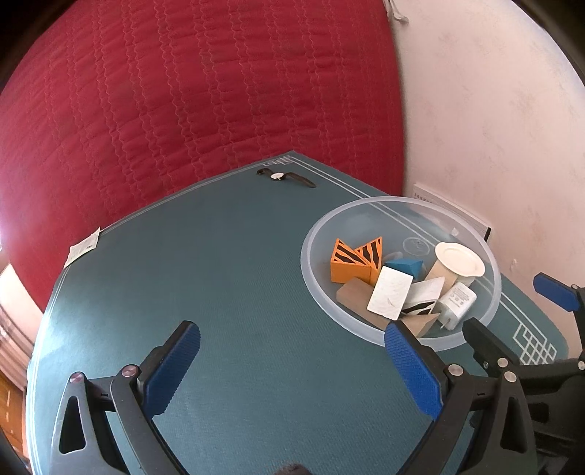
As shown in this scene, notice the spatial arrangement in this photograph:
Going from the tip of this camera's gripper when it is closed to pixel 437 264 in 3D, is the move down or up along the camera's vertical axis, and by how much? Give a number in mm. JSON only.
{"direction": "up", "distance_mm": 26}

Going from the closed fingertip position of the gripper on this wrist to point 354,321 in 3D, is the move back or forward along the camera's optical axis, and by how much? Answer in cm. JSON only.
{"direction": "forward", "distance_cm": 3.1}

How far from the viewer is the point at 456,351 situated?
0.156 meters

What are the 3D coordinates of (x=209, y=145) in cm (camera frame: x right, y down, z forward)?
(-23.4, -30.7, 54.0)

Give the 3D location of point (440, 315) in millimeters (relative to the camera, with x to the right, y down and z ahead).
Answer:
(138, 56, 174)

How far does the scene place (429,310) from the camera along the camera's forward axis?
17.1 centimetres

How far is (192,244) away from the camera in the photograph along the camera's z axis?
13.54 inches

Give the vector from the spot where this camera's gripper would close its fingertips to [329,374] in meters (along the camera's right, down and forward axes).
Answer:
(0.030, 0.065, 0.039)

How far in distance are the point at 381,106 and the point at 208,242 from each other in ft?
2.484

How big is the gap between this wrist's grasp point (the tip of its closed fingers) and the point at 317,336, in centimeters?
8.3

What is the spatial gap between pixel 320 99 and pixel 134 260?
0.659 m

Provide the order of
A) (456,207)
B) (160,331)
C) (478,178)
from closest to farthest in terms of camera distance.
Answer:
(160,331) → (478,178) → (456,207)

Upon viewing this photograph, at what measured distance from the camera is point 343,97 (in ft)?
1.924

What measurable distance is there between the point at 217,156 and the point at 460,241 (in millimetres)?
603

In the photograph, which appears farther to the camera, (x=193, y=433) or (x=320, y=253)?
(x=320, y=253)

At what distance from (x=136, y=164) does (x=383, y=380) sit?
0.696 meters

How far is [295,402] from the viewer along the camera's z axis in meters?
0.155

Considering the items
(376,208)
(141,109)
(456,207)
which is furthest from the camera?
(456,207)

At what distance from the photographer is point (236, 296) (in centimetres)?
25.1

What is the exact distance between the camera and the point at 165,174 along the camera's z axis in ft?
1.726

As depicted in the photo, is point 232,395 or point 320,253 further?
point 320,253

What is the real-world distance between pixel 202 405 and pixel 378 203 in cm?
32.4

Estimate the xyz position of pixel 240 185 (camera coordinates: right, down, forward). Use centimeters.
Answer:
(-12.5, -16.6, 49.6)

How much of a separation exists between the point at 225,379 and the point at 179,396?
5.1cm

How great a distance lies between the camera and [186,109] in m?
0.456

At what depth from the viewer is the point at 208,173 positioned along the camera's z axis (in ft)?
1.901

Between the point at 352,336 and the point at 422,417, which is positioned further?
the point at 352,336
